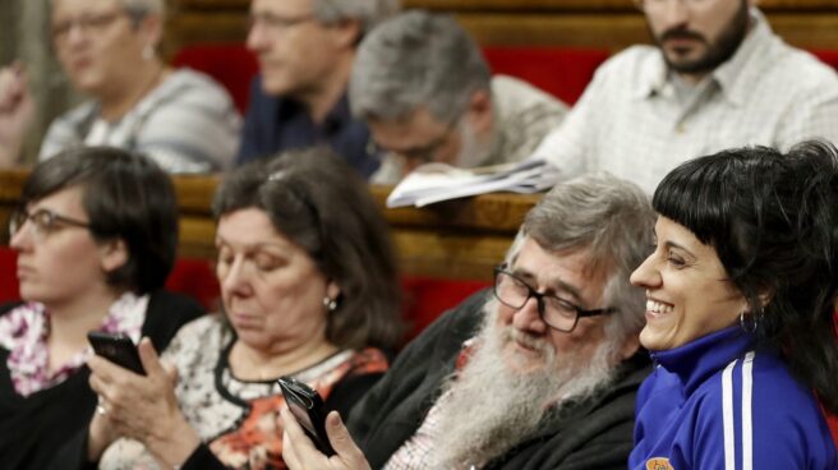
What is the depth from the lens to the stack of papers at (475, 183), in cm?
556.6
